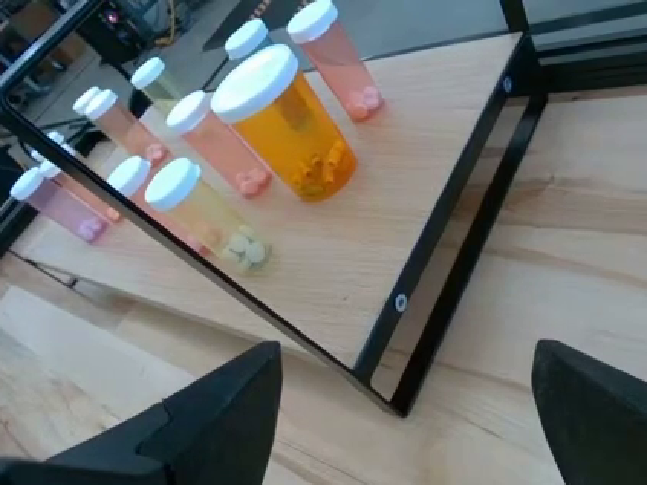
1. I need to know whether the cap seen at (257, 81) is less than 7.3 centimetres from the hand's fingertips. True or false?
False.
2. Sideways, where's the pink medicine bottle seen at (315, 29) compared to the fingertips? Say it as you would aloud.
Three centimetres to the left.
3. Along the line the hand is pointing, how far ahead of the fingertips does the pink medicine bottle seen at (315, 29) lie? Say it as you would aloud.
Fifteen centimetres.
4. What up/down adjustment of the end effector, in its own frame, centers it on the pink medicine bottle seen at (315, 29)? Say it as you would aloud.
Eight centimetres up.
